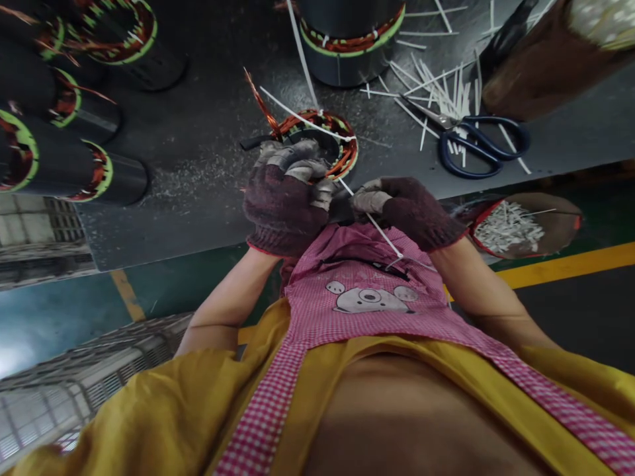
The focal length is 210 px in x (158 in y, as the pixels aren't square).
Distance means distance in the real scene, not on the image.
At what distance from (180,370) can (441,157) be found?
40.6 cm

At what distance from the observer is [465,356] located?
0.18 m

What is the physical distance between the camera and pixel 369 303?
1.075ft

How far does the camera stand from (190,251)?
360 mm

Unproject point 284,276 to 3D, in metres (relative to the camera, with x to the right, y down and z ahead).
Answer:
(-0.088, 0.134, 0.547)

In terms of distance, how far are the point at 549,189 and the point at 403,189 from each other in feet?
2.97

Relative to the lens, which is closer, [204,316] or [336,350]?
[336,350]

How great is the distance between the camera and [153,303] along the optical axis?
1.39 m

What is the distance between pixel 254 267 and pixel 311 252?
25.8cm

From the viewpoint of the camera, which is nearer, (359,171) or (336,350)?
(336,350)

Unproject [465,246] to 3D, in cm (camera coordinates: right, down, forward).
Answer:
(16.4, 1.2, 23.0)

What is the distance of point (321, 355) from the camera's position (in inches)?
7.18

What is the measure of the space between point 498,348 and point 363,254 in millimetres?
298

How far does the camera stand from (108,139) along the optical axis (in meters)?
0.35

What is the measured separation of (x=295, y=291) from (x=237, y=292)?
0.11 meters

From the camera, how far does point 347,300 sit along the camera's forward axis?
0.34 meters

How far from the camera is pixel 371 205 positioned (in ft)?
0.71

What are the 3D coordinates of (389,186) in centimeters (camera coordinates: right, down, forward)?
(7.8, -7.5, 22.4)

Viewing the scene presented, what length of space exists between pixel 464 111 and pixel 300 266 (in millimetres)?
450

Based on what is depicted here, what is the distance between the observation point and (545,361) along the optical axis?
0.18 metres
